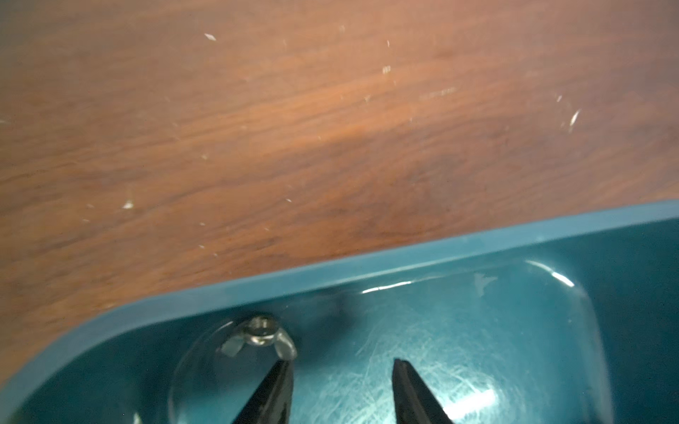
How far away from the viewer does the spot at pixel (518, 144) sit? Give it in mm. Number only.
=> 146
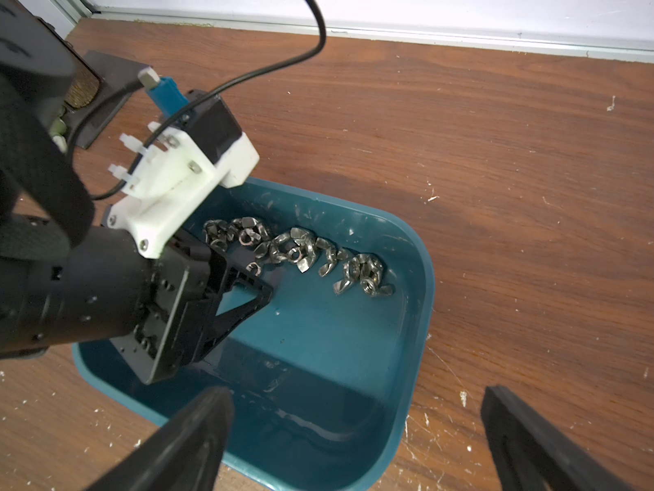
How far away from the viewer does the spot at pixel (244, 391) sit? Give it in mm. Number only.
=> 231
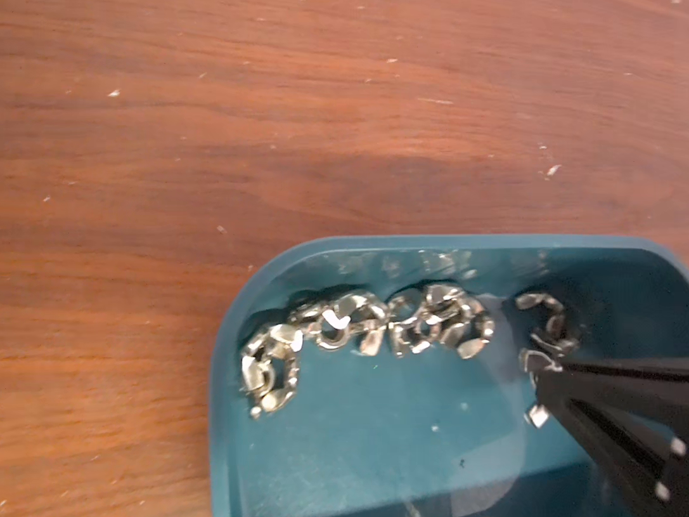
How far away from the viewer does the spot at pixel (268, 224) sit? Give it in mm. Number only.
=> 219
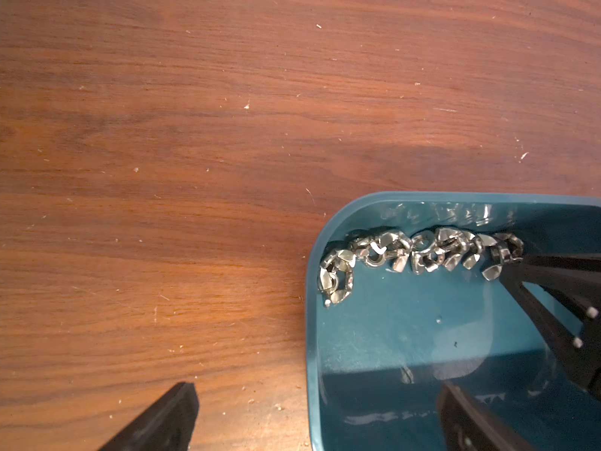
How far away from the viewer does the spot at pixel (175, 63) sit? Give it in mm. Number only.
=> 208
